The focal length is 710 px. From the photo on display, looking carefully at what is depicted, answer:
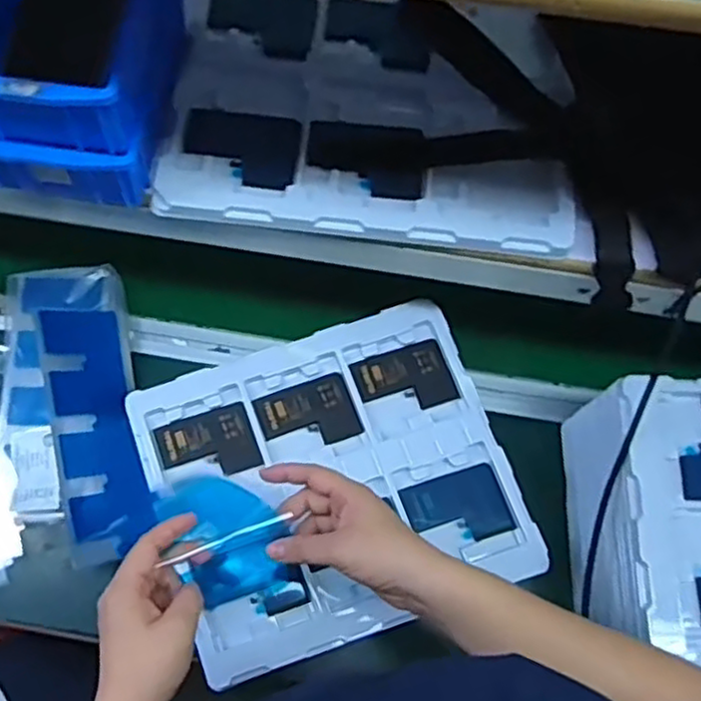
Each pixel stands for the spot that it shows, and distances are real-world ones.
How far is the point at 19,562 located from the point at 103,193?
37.5 centimetres

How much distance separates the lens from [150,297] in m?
0.760

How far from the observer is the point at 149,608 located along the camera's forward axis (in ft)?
1.433

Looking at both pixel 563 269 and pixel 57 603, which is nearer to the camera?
pixel 563 269

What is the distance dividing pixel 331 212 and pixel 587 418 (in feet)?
1.078

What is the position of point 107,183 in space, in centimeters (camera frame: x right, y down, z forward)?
(-18.3, -12.4, 53.1)

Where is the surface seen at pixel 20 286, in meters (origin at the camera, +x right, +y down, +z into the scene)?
(-0.347, -0.068, 0.725)

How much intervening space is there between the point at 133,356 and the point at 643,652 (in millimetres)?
535

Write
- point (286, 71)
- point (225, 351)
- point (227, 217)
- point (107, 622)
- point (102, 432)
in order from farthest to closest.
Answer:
point (225, 351)
point (102, 432)
point (286, 71)
point (227, 217)
point (107, 622)

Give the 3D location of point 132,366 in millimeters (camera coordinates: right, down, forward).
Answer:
(-229, 16, 729)

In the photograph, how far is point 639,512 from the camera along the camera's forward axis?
23.42 inches

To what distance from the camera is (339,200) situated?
0.562m

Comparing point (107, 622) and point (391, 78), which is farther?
point (391, 78)

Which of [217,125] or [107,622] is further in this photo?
[217,125]

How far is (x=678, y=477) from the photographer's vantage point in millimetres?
608

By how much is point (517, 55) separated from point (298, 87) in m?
0.176

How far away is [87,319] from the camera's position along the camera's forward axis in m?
0.698

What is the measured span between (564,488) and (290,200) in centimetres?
40.5

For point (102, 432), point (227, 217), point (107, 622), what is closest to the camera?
point (107, 622)

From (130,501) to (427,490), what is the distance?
28.8 centimetres

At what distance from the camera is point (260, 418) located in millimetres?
665

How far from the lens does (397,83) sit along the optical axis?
613 millimetres

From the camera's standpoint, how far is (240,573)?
0.610m
